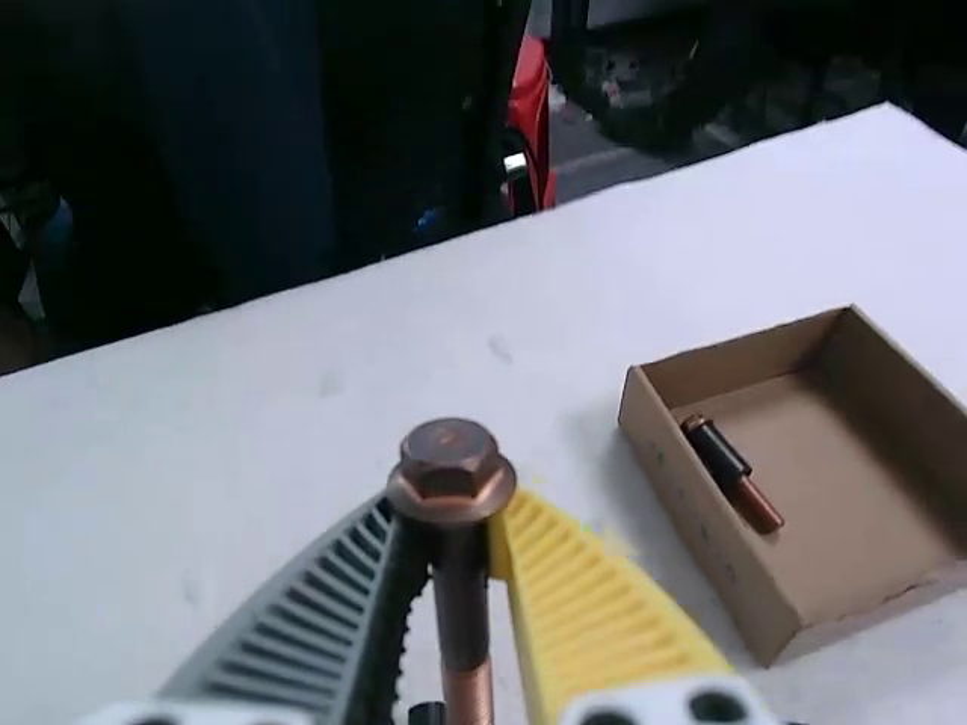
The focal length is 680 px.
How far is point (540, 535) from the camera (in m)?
0.102
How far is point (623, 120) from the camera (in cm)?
200.2
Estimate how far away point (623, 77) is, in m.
2.184
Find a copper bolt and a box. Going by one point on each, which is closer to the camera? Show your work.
Copper bolt: pixel (451, 479), depth ≈ 10.9 cm
Box: pixel (848, 434), depth ≈ 41.2 cm
Compare the depths: 10.9 < 41.2
Closer: copper bolt
